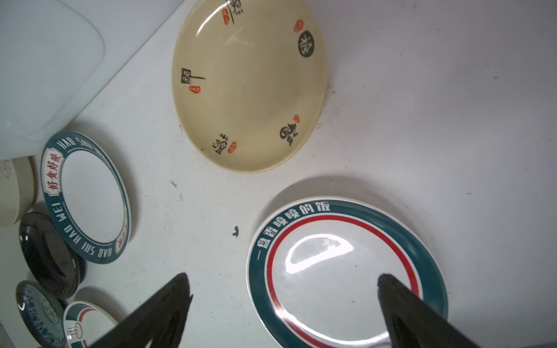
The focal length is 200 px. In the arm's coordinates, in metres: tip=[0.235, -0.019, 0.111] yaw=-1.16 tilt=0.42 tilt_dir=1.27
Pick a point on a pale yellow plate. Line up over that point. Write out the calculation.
Pale yellow plate: at (250, 62)
Going straight down, the gripper lands at: (312, 210)
Gap right in the image ~ -0.062 m
Gap up in the image ~ 0.127 m
Image right, in the arm's axes = (cos(yaw), sin(yaw)) = (cos(-1.16), sin(-1.16)) = (0.399, -0.917)
Image up, in the arm's axes = (-sin(yaw), cos(yaw)) = (0.917, 0.399)
Move = gap right * image right + gap up * image up = -0.062 * (0.399, -0.917) + 0.127 * (0.917, 0.399) = (0.092, 0.108) m
Target = tip + move = (0.235, -0.019) + (0.092, 0.108) = (0.327, 0.089) m
Length of the move = sqrt(0.092**2 + 0.108**2) = 0.142 m
Lined up to begin with (within 0.02 m)? 0.142 >= 0.02, so no
